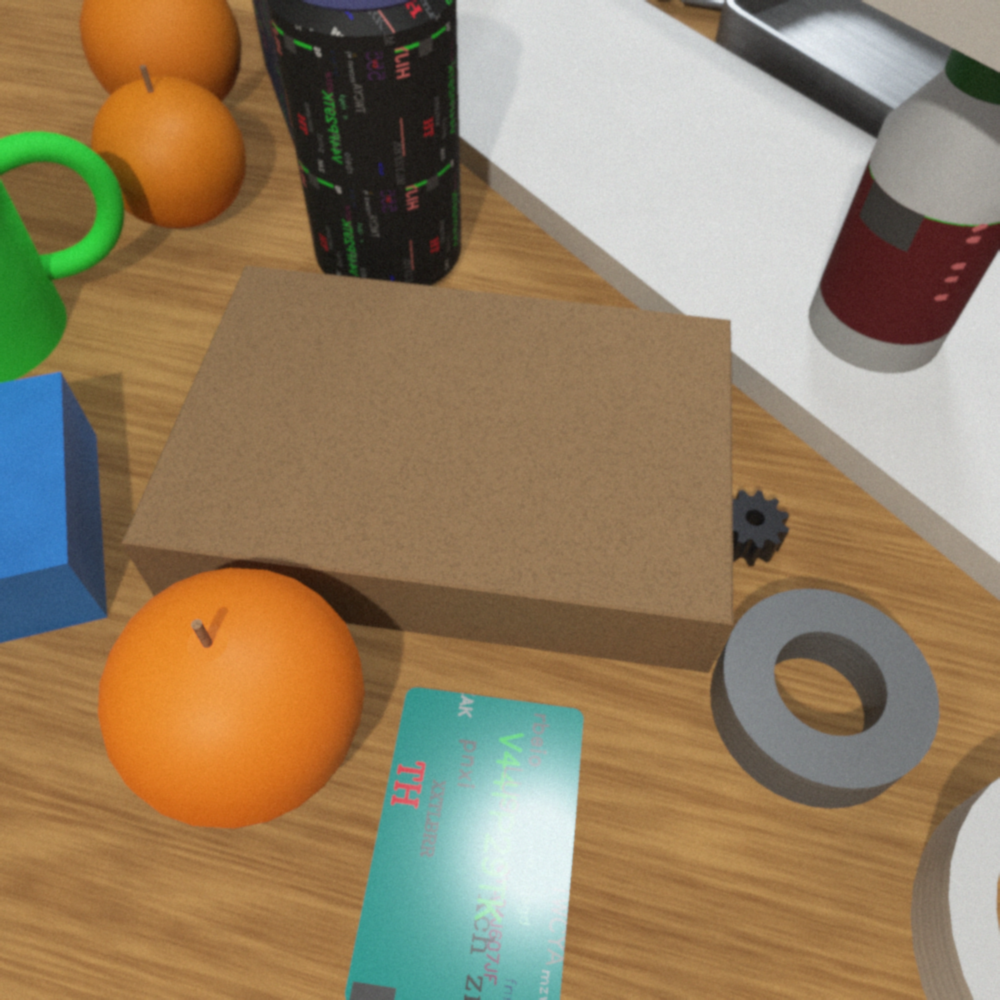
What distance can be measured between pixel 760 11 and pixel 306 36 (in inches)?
12.88

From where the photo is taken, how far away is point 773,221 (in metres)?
0.383

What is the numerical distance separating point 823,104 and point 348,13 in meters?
0.269

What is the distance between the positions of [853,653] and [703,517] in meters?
0.060

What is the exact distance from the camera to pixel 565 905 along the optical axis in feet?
0.790

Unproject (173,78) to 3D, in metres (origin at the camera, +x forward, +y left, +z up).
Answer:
(0.367, 0.132, 0.171)

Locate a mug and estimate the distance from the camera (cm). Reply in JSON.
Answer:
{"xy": [32, 273], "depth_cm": 33.2}

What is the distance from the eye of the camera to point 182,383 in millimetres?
344

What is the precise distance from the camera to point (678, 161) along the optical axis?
405mm

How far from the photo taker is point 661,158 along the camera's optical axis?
406 millimetres

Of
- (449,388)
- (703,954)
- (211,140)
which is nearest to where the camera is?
(703,954)

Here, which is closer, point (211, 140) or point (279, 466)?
point (279, 466)

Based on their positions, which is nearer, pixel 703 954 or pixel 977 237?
pixel 703 954

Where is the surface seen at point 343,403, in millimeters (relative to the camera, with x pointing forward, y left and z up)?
(294, 51, 31)

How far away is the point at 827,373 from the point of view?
334 millimetres

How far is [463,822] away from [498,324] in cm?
16.5

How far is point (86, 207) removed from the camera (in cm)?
40.1

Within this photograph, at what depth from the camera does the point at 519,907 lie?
0.240 meters
